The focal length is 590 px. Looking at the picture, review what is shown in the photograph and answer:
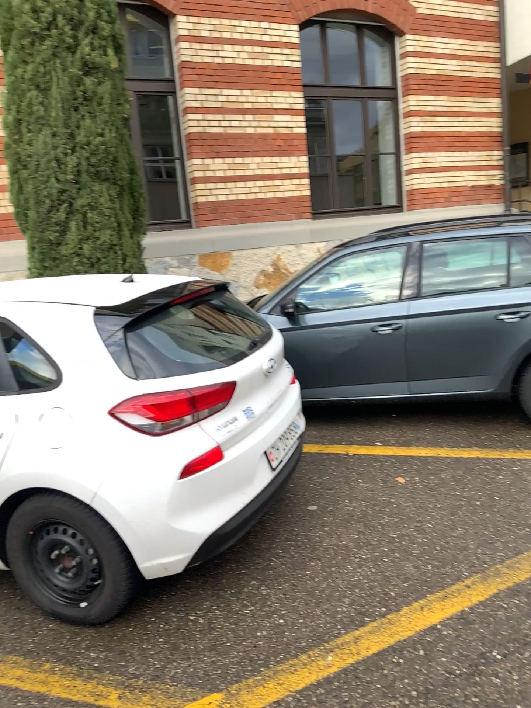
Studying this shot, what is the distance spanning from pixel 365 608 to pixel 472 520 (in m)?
0.93

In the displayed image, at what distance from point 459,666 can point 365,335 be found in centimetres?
247

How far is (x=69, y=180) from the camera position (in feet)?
15.2

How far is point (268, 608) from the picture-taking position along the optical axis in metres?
2.53

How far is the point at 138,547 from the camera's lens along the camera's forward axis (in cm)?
238

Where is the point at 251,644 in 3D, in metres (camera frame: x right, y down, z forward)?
(-0.05, 1.18, 2.32)

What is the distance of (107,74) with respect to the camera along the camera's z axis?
15.0ft

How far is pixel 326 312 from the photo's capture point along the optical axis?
4785 millimetres

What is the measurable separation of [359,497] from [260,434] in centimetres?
104

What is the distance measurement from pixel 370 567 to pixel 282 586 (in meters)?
0.43

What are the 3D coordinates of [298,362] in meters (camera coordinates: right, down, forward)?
(0.26, 0.12, 4.43)

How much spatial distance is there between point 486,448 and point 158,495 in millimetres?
2528

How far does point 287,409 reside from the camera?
122 inches

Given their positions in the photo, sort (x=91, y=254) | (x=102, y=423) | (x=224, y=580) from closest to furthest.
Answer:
(x=102, y=423), (x=224, y=580), (x=91, y=254)

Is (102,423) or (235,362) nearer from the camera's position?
(102,423)

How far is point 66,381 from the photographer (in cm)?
248

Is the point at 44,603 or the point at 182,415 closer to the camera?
the point at 182,415

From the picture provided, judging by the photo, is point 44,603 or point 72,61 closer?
point 44,603

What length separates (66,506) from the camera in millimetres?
2475

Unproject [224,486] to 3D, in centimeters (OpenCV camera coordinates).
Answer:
(-17, 60, 250)

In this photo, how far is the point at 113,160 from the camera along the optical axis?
15.6 ft

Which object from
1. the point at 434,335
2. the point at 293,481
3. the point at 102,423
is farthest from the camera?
the point at 434,335

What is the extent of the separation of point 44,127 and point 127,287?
2410 mm
